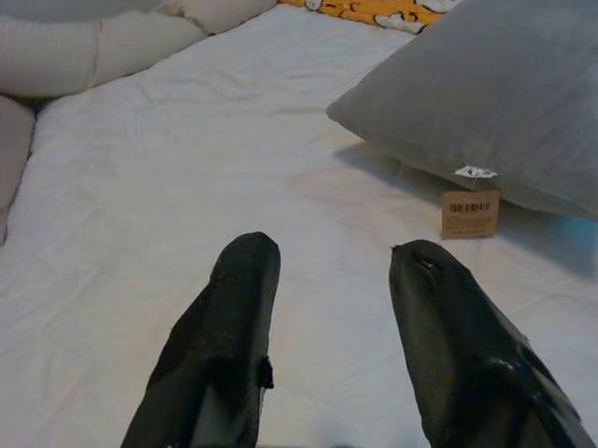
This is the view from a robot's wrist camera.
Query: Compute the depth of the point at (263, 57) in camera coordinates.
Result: ~29.8 inches.
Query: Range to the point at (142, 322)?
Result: ~13.4 inches.
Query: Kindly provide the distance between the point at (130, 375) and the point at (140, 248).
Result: ~6.0 inches.
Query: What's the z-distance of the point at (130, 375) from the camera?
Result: ~12.0 inches.
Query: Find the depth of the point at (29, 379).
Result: ~12.8 inches.
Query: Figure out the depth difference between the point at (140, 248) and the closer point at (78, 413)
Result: ~4.9 inches.
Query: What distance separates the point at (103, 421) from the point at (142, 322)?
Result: ~3.3 inches.
